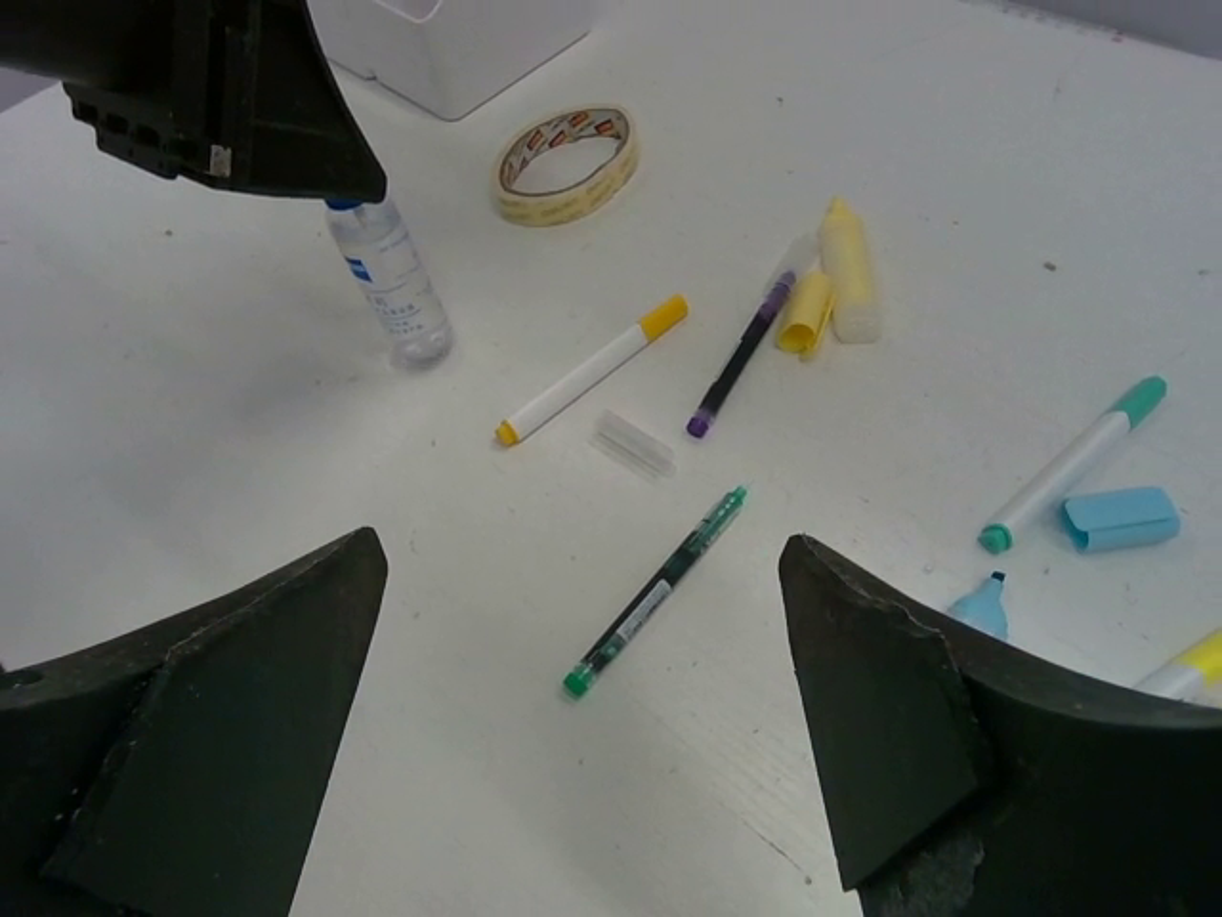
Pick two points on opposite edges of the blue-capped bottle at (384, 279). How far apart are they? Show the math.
True size ≈ 3.0 cm
Endpoints: (364, 290), (421, 262)
Size in pixels = √((421 − 364)² + (290 − 262)²) = 64 px
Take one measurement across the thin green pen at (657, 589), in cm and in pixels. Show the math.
True size ≈ 11.8 cm
Endpoints: (568, 694), (744, 488)
Size in pixels = √((744 − 568)² + (694 − 488)²) = 271 px
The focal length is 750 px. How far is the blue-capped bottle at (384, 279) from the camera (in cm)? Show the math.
Depth = focal length × true size ÷ size in pixels = 750 × 3.0 ÷ 64 = 35.2 cm
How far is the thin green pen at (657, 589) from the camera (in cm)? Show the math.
Depth = focal length × true size ÷ size in pixels = 750 × 11.8 ÷ 271 = 32.7 cm
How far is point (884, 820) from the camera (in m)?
0.096
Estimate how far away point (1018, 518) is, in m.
0.313
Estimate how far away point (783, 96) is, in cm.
49.4
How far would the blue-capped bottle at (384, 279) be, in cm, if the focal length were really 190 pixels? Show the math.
Depth = focal length × true size ÷ size in pixels = 190 × 3.0 ÷ 64 = 8.9 cm
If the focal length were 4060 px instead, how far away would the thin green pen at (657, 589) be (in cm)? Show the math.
Depth = focal length × true size ÷ size in pixels = 4060 × 11.8 ÷ 271 = 176.8 cm
